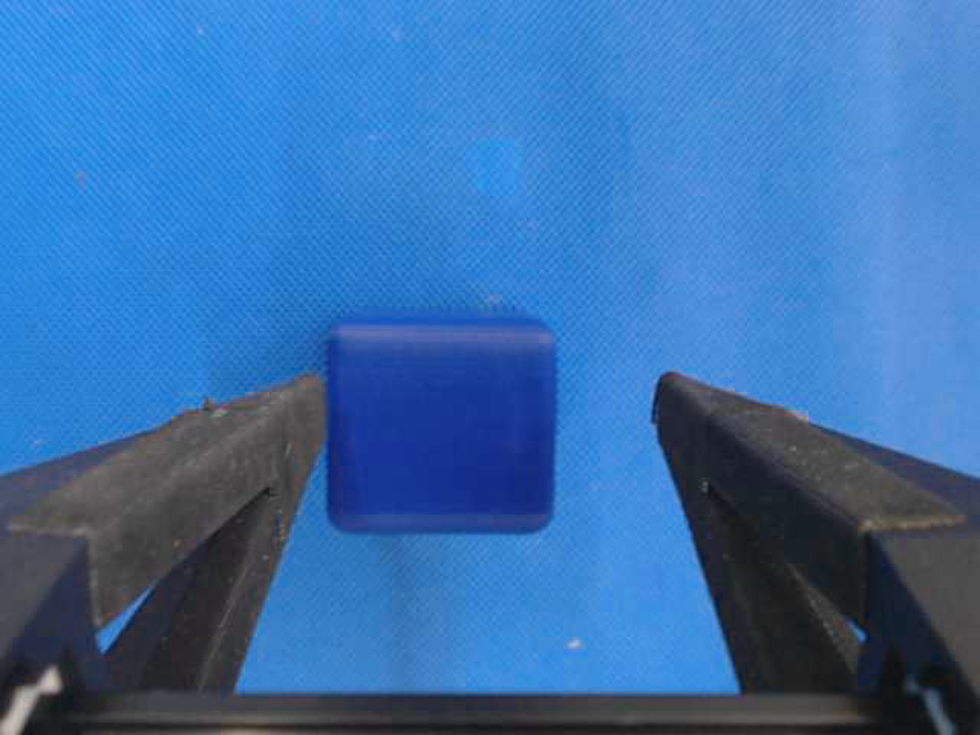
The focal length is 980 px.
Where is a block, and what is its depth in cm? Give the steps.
Position in the image: (441, 424)
Edge pixels: (328, 424), (556, 424)
Span in pixels = 556 - 328 = 228 px
Physical span ≈ 3.9 cm
Depth = focal length * physical span / span in pixels = 980 * 3.9 / 228 = 16.8 cm
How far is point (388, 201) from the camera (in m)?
0.20
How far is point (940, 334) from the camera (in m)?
0.21
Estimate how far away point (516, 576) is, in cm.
20.9
